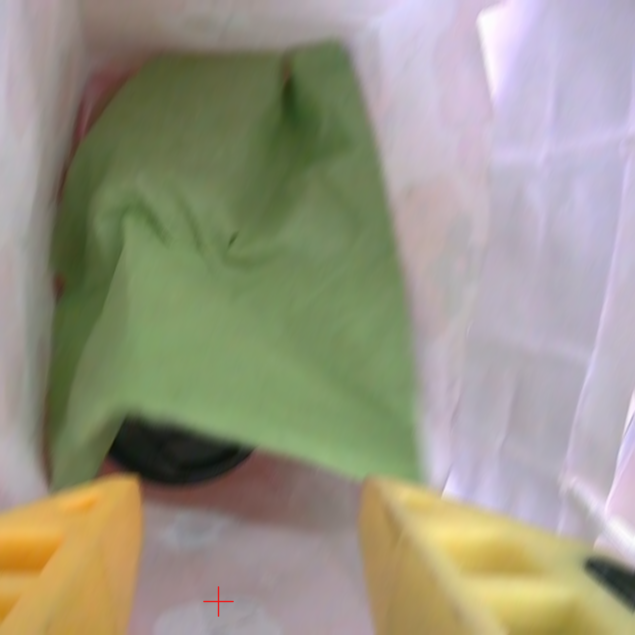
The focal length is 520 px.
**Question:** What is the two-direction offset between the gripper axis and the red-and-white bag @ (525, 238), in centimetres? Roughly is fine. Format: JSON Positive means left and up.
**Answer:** {"left_cm": -7, "up_cm": 3}

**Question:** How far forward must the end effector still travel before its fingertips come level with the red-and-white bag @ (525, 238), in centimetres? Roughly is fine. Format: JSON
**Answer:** {"value_cm": 6}

